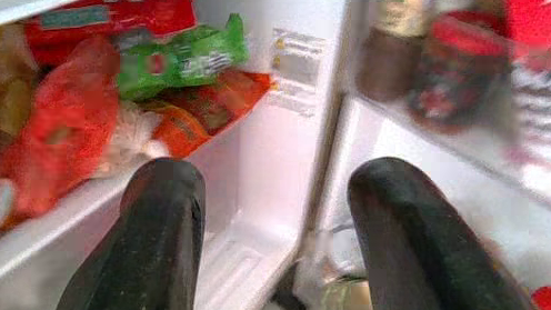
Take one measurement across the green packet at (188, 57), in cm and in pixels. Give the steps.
Physical size ≈ 15.2 cm
Edges: (117, 78), (244, 42)
Apparent size = sqrt((244 - 117)^2 + (78 - 42)^2) = 132 px
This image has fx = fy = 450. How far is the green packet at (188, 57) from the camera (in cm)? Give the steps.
Distance = focal length * physical size / apparent size = 450 * 15.2 / 132 = 51.8 cm
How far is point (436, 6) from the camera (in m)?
0.412
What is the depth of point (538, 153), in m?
0.370
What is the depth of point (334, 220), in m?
0.705
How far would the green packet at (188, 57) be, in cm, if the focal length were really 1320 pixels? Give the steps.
Distance = focal length * physical size / apparent size = 1320 * 15.2 / 132 = 152.0 cm
